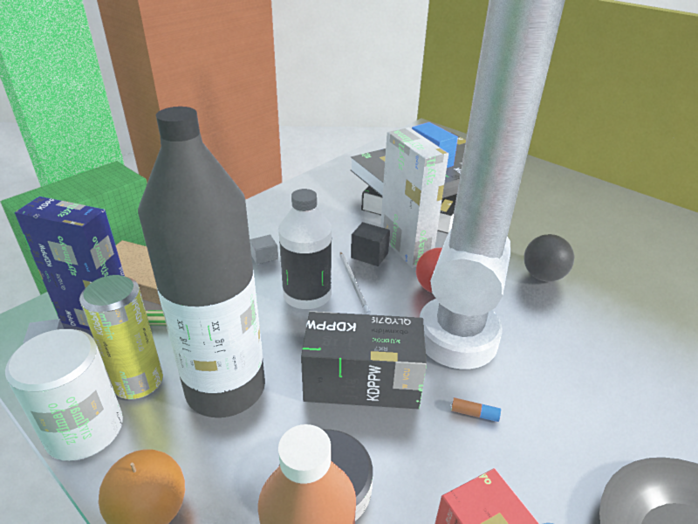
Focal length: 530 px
the spot at (637, 514) depth (cm): 48
proximity winner the battery at (475, 410) vs the block at (263, 249): battery
the spot at (125, 388) or the box at (412, 193) farther away: box at (412, 193)
